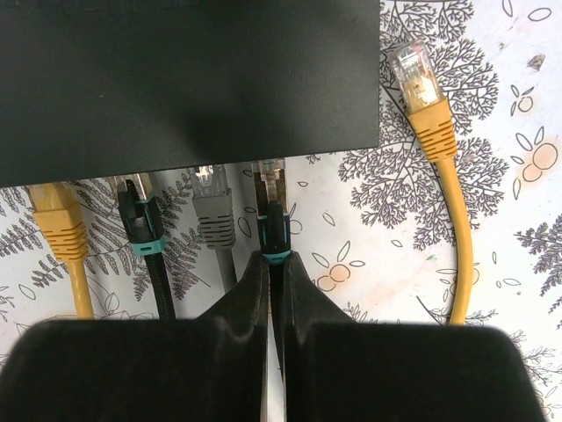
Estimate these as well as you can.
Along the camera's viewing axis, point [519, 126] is 13.2 centimeters out.
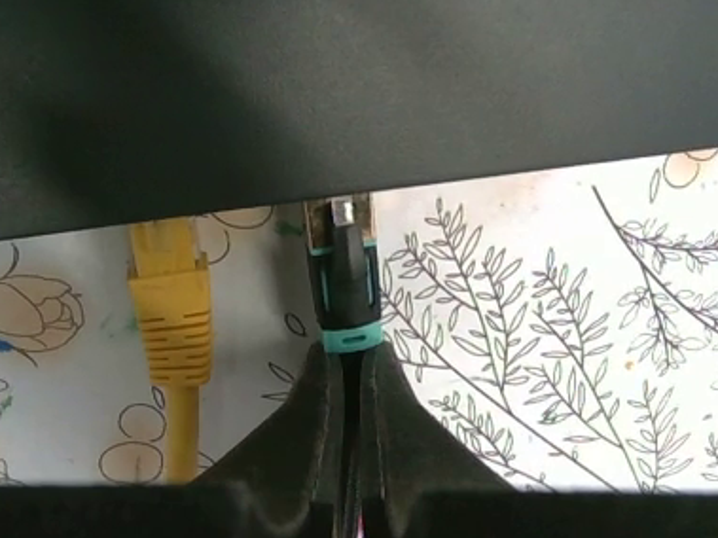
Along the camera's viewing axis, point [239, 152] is 10.6 centimeters out.
